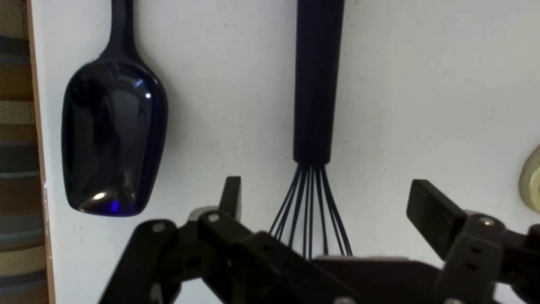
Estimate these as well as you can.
Q: Find the distance between the point at (163, 222) and the camera. I need it in millimetres. Roughly is fine.
A: 109 millimetres.
Q: Figure out whether the point at (42, 225) or the spoon located at (112, 139) is nearer the camera.
A: The spoon located at (112, 139).
Q: The whisk located at (318, 85) closer than 80 millimetres to the lens? (Y/N)
A: N.
Q: What distance is the point at (131, 99) from the camera at (millimetres)? Roughly is fine.
A: 157 millimetres.
Q: Let me know how far beyond the point at (488, 121) the point at (33, 151) sits along the viewing direction. I need it in millimetres. Roughly is fine.
A: 43 millimetres.
